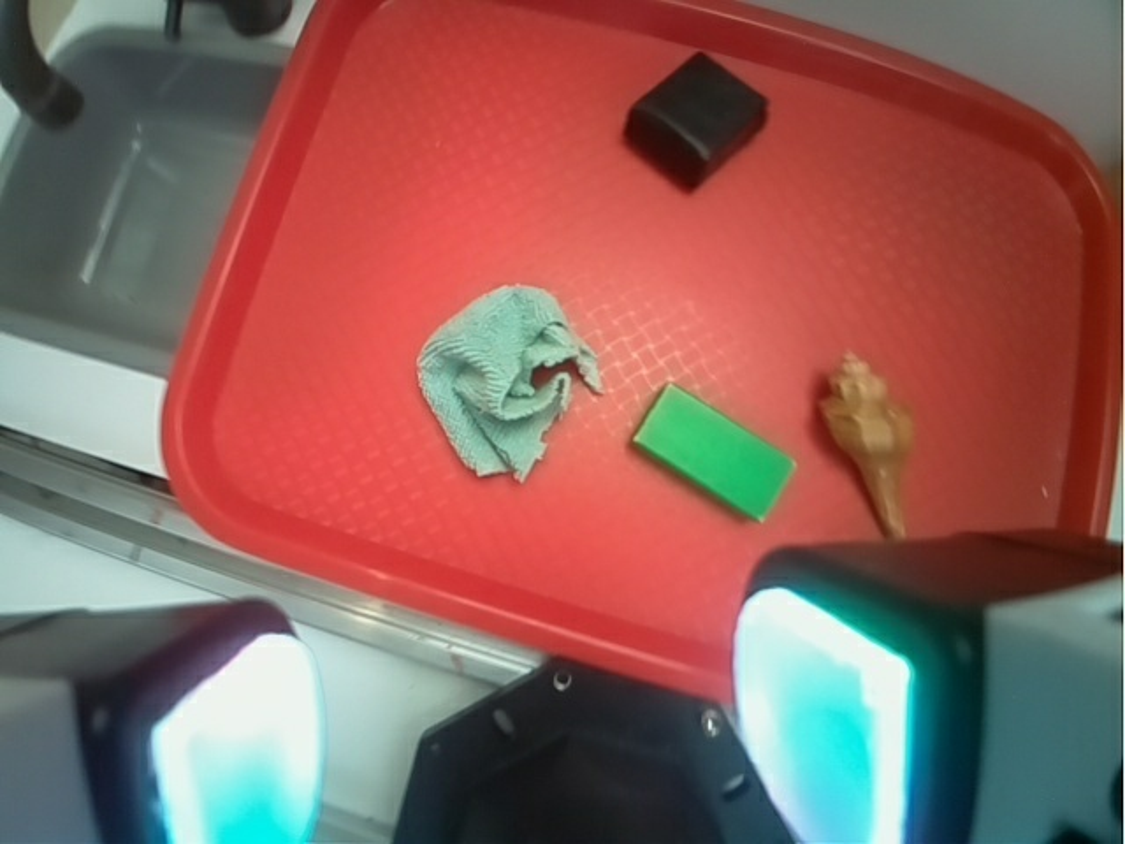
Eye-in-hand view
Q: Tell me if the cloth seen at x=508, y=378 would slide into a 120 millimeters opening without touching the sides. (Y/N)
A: Y.
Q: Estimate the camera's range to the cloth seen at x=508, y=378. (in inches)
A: 8.6 inches.
